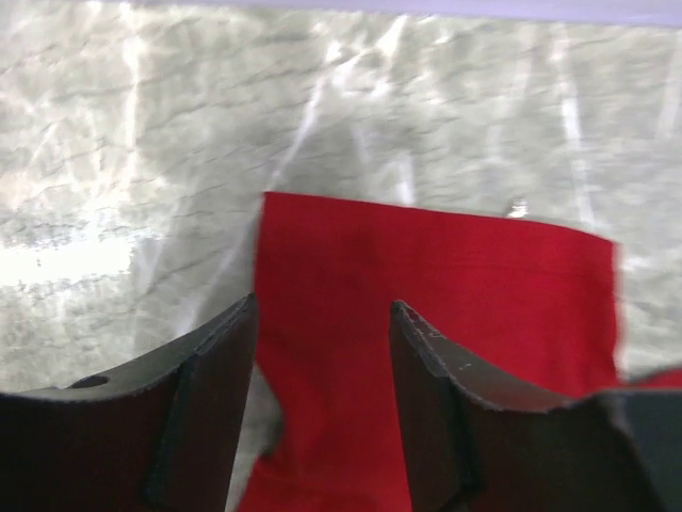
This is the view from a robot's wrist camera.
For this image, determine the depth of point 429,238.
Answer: About 18.8 cm from the camera.
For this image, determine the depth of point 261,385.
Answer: About 17.1 cm from the camera.
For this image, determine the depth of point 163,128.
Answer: About 15.1 cm from the camera.
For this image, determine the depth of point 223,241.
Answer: About 16.1 cm from the camera.
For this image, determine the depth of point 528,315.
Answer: About 20.6 cm from the camera.
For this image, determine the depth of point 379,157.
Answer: About 17.9 cm from the camera.
